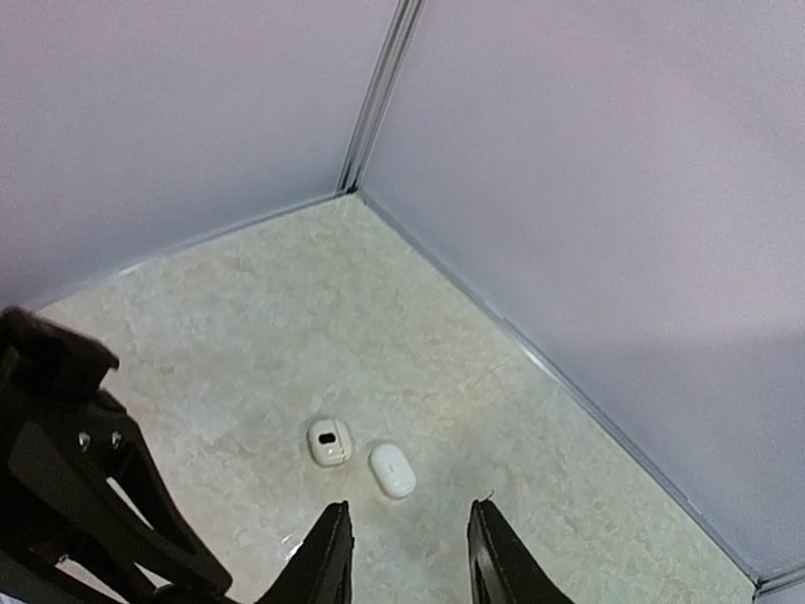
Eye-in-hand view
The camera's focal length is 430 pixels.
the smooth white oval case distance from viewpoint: 45.5 centimetres
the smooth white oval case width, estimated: 4.3 centimetres
